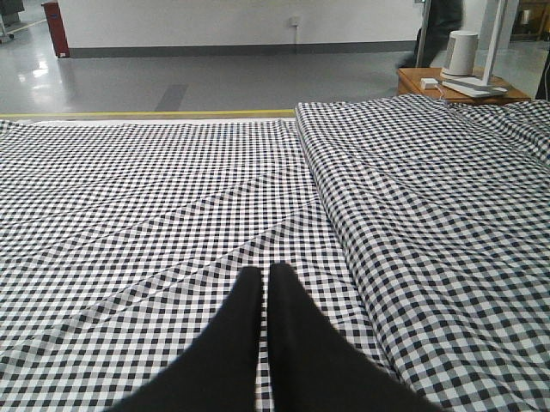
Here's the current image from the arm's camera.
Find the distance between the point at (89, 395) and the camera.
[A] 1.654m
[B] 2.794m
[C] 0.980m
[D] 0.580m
D
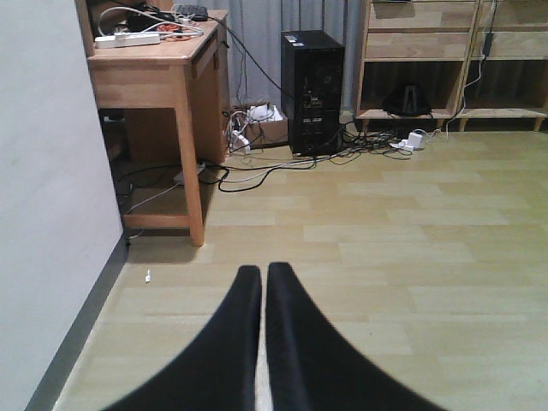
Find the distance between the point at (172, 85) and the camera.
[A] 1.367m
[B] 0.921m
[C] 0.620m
A
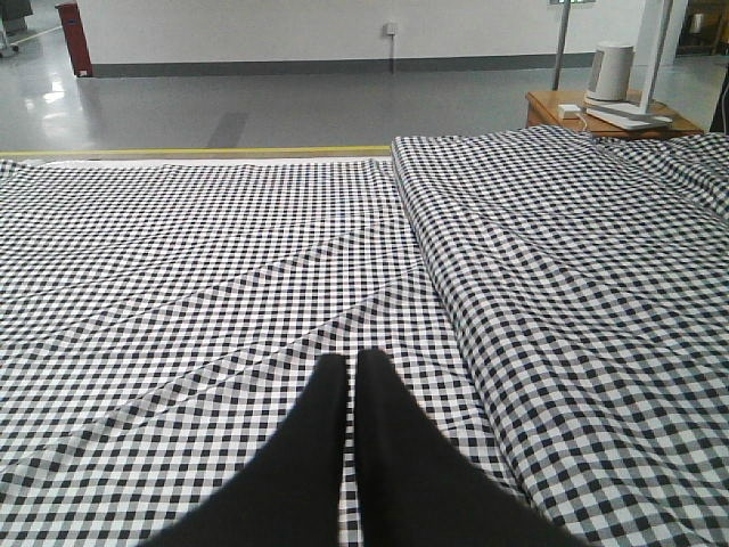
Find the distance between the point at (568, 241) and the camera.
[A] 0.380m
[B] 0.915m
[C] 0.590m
B
